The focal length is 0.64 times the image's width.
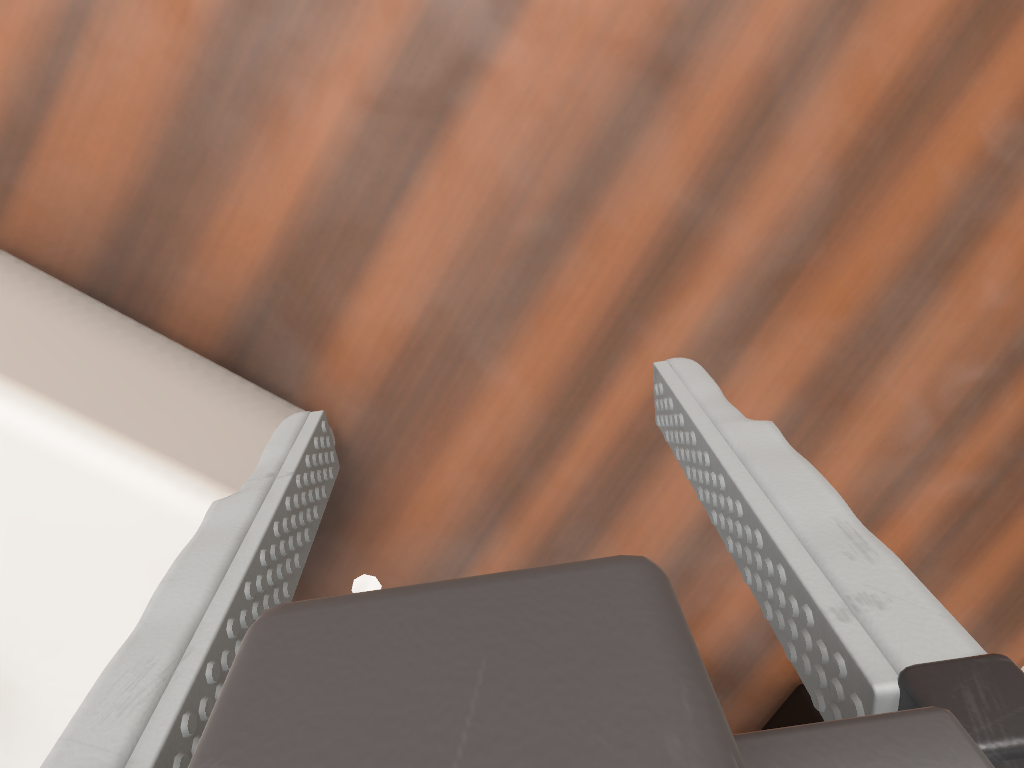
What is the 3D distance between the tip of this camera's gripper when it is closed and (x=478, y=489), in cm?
11.6

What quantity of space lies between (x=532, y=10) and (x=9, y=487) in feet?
0.705

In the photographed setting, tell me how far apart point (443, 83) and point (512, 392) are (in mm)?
116

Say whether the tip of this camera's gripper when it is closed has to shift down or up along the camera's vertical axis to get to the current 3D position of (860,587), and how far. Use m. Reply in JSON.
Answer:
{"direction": "down", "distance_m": 0.018}

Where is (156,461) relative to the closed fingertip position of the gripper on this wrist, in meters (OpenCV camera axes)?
(-0.091, 0.013, 0.012)

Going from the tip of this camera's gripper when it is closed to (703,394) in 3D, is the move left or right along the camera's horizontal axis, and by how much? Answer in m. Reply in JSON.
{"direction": "right", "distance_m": 0.046}

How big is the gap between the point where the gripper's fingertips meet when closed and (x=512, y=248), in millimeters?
102

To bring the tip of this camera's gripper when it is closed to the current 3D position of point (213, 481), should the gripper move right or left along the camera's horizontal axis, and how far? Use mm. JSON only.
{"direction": "left", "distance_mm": 78}

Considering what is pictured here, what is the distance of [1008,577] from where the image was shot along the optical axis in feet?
0.986

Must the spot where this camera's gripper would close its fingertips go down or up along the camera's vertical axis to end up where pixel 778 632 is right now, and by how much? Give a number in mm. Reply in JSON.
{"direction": "down", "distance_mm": 30}

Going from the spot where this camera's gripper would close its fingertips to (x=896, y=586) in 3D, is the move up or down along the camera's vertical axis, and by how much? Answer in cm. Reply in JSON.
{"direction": "down", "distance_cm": 1.8}

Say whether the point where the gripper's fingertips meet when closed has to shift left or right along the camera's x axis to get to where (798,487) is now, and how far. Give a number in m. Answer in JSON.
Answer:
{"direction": "right", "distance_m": 0.051}

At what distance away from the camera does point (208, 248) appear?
24.7 cm

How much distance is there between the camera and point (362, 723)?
0.039 meters

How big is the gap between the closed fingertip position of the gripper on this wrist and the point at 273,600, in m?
0.070

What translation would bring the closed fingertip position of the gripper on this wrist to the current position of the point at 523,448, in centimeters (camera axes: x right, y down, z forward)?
(0.9, 1.8, 10.5)

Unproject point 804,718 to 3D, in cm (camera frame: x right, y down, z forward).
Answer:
(12.9, 14.8, 29.6)

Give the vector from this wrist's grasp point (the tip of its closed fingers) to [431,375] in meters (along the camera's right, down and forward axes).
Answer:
(-0.027, -0.011, 0.095)

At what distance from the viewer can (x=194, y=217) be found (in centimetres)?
24.4

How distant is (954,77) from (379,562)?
28.9 centimetres
